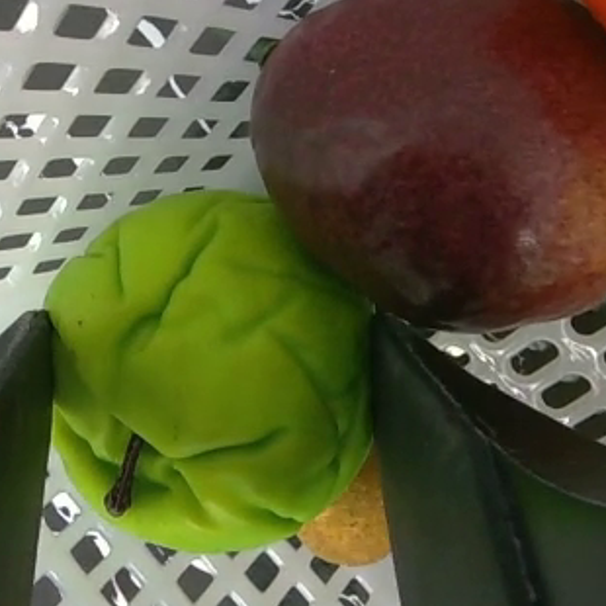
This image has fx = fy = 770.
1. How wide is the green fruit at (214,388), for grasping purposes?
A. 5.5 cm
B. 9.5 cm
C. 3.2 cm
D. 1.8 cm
A
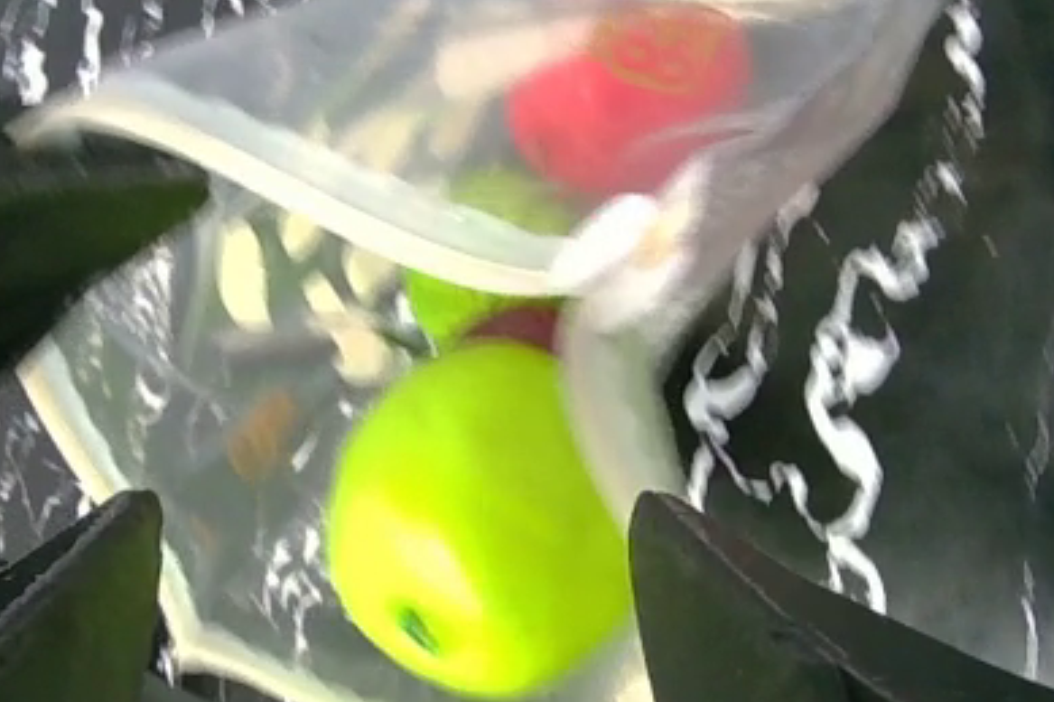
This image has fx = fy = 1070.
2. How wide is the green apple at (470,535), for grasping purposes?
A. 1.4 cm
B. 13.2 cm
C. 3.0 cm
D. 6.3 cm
D
